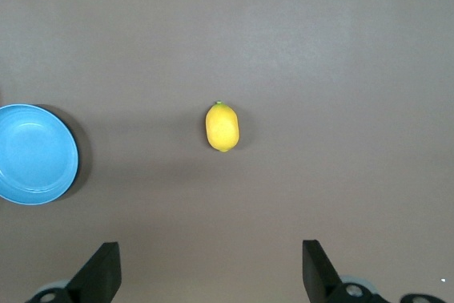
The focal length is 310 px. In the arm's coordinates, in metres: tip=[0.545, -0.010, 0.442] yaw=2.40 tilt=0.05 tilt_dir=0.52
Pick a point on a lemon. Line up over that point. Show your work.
Lemon: pixel (222, 130)
Where the gripper would land: (227, 130)
Gap right in the picture ≈ -0.007 m
Gap up in the picture ≈ -0.001 m
Picture right, in the arm's axes = (cos(yaw), sin(yaw)) = (cos(2.40), sin(2.40)) = (-0.737, 0.675)
Picture up, in the arm's axes = (-sin(yaw), cos(yaw)) = (-0.675, -0.737)
Move = gap right × picture right + gap up × picture up = -0.007 × (-0.737, 0.675) + (-0.001) × (-0.675, -0.737) = (0.006, -0.004) m
New position = tip + move = (0.545, -0.010) + (0.006, -0.004) = (0.551, -0.014) m
Distance to move = √(0.006² + (-0.004)²) = 0.007 m
Lined up already (within 0.02 m)? 0.007 < 0.02, so yes
